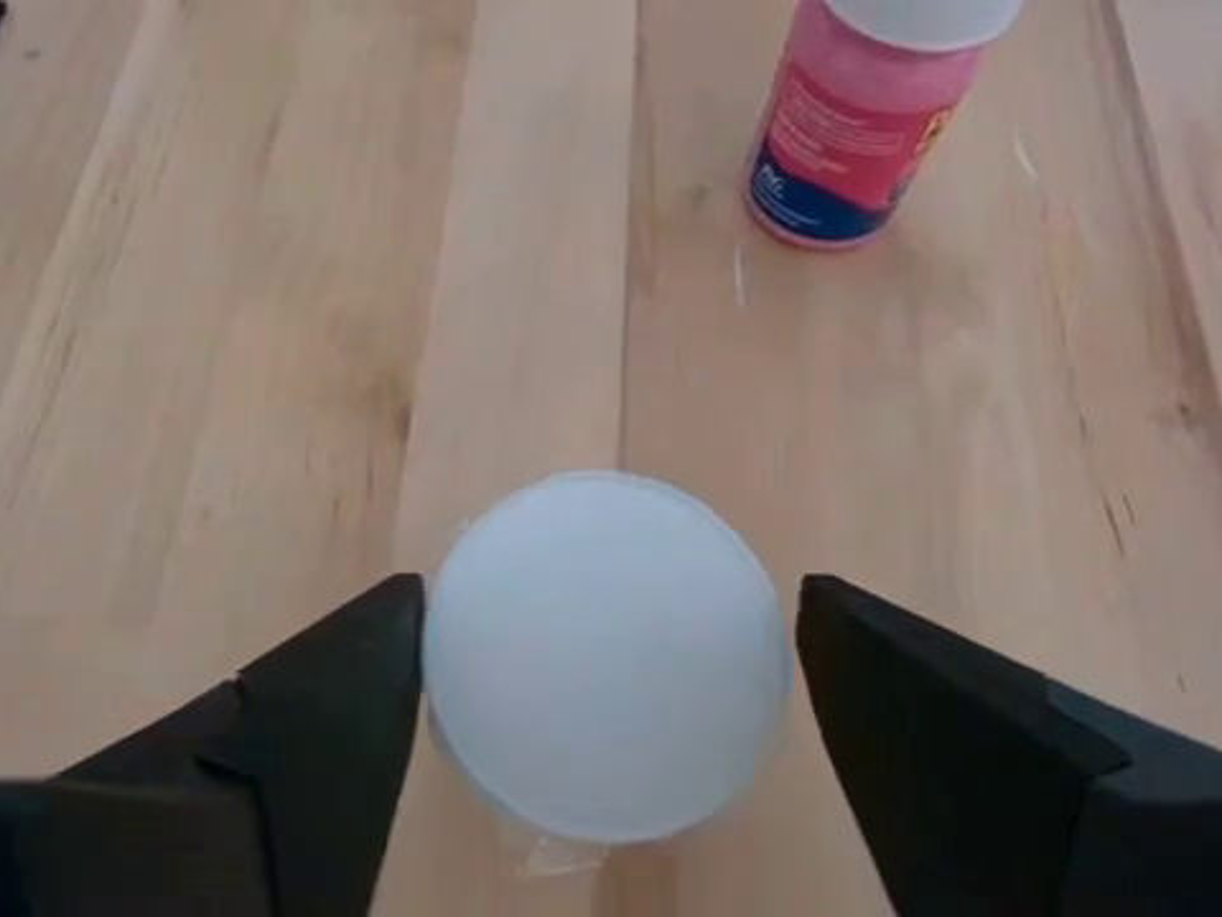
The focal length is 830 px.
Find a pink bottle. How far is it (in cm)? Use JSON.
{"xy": [882, 59], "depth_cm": 15.3}
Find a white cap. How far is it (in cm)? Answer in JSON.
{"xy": [609, 661], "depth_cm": 9.8}
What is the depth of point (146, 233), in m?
0.203
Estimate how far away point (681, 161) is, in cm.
21.3
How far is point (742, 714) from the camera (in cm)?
9.6
